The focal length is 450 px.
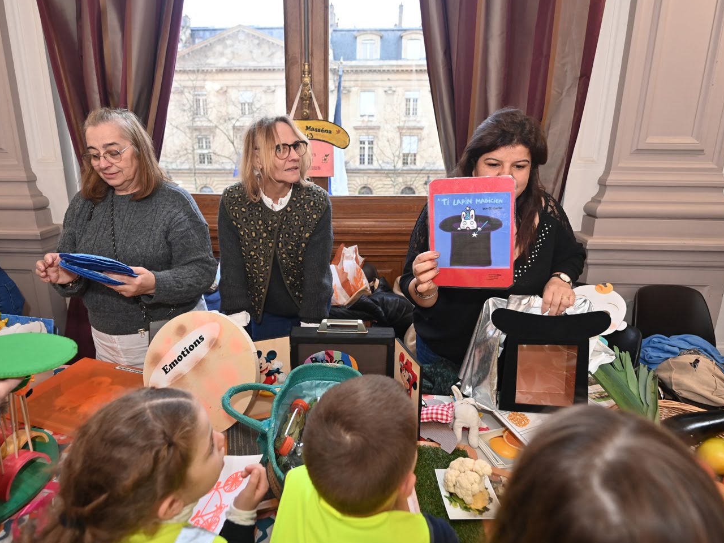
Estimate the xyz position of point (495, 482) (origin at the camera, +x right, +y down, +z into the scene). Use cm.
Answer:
(29, 46, 98)

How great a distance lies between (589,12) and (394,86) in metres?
1.19

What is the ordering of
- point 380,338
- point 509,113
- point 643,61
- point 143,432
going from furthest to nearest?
point 643,61 > point 509,113 > point 380,338 > point 143,432

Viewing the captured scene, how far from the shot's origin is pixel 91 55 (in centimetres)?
263

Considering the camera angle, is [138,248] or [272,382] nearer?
[272,382]

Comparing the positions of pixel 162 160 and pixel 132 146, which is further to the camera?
pixel 162 160

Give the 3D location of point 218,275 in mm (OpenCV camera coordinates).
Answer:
(-814, 24, 2570)

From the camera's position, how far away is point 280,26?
9.55 ft

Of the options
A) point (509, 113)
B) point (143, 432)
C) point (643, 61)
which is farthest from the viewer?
point (643, 61)

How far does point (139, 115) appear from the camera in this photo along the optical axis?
2.76m

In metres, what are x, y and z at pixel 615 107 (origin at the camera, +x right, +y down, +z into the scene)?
(1.49, -0.97, 2.63)

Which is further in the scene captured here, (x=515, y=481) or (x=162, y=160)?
(x=162, y=160)

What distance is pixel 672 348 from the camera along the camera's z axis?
213cm

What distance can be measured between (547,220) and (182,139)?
101 inches

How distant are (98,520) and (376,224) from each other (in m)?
2.54

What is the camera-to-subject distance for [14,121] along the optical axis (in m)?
2.76

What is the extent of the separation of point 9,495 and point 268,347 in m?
0.63

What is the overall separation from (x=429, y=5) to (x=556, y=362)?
222cm

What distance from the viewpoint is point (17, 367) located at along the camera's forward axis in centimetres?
82

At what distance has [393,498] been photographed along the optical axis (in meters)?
0.76

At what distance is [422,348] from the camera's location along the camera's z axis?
175 centimetres

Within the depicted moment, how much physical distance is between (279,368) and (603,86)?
257 cm

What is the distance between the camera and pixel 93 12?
2.57 meters
